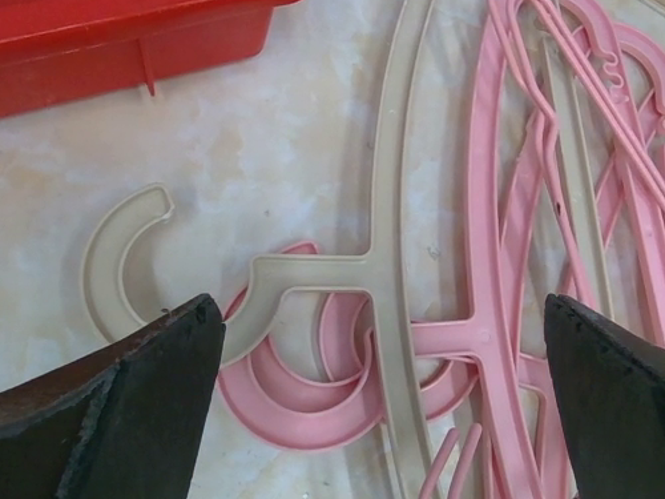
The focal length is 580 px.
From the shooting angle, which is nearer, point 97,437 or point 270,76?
point 97,437

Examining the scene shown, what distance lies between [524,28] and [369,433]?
0.772 feet

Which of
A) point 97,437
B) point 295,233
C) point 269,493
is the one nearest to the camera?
point 97,437

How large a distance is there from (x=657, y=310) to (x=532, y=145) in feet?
0.346

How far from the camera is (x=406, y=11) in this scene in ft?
0.985

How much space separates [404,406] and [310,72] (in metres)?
0.169

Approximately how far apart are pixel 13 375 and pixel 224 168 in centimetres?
11.9

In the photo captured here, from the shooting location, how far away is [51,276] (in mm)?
245

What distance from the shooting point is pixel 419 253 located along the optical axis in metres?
0.279

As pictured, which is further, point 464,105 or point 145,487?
point 464,105

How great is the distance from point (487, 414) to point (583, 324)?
14.3 centimetres

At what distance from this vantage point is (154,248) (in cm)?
25.6

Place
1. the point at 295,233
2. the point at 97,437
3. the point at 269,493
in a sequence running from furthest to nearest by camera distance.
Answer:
the point at 295,233
the point at 269,493
the point at 97,437

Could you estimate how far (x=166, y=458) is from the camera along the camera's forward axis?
114 millimetres

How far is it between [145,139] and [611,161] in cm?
24.3

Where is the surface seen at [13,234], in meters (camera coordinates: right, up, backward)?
(-0.130, 0.006, -0.247)

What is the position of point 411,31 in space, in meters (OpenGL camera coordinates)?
(0.042, 0.115, -0.297)

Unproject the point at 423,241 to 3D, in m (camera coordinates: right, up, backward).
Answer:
(0.045, 0.004, -0.281)

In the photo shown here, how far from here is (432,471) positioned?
0.197m

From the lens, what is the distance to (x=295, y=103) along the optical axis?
0.286 metres

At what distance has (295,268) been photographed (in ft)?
0.810

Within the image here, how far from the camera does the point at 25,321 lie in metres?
0.239

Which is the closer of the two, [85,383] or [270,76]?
[85,383]
